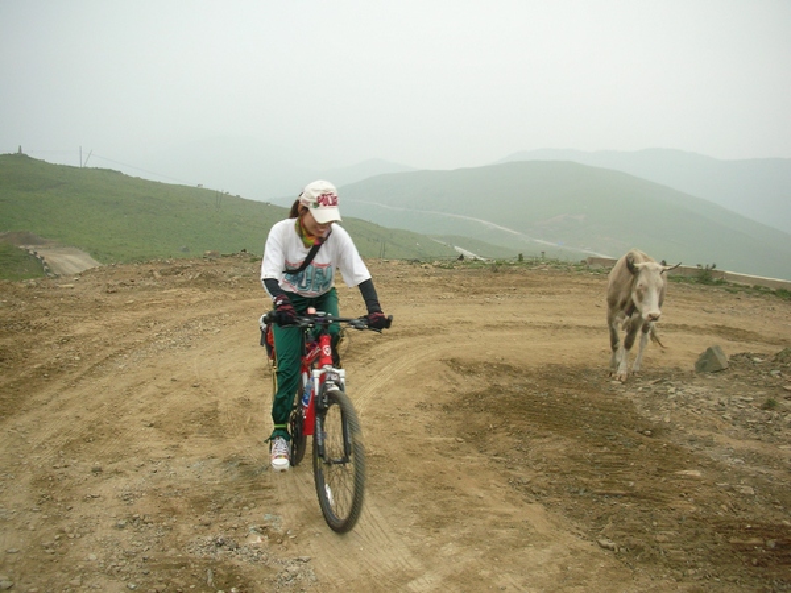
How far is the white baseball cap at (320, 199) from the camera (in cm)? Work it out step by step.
Endpoints: (320, 179), (320, 224)
Physical size ≈ 22.3 cm
Size in pixels = 224 - 179 = 45 px
Focal length ≈ 800 px
Depth = focal length × physical size / size in pixels = 800 × 22.3 / 45 = 396.4 cm
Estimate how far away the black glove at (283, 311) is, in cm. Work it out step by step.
Endpoints: (285, 294), (285, 325)
Physical size ≈ 15.1 cm
Size in pixels = 325 - 294 = 31 px
Depth = focal length × physical size / size in pixels = 800 × 15.1 / 31 = 389.7 cm
